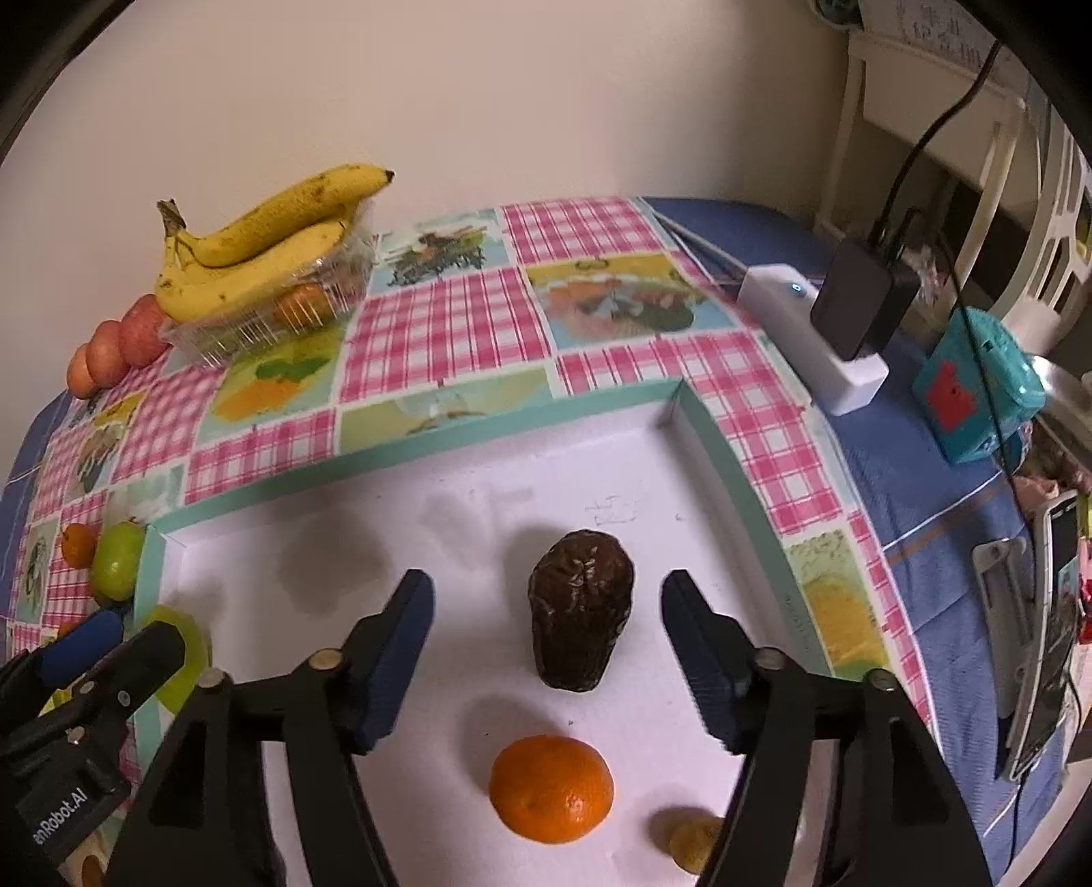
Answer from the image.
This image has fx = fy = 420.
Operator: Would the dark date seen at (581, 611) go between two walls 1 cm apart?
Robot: No
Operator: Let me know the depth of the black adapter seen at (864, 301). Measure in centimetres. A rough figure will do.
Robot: Its depth is about 16 cm.
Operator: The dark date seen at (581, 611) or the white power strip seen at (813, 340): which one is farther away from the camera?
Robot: The white power strip is more distant.
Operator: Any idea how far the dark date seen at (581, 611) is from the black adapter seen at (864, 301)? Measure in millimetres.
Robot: They're about 206 mm apart.
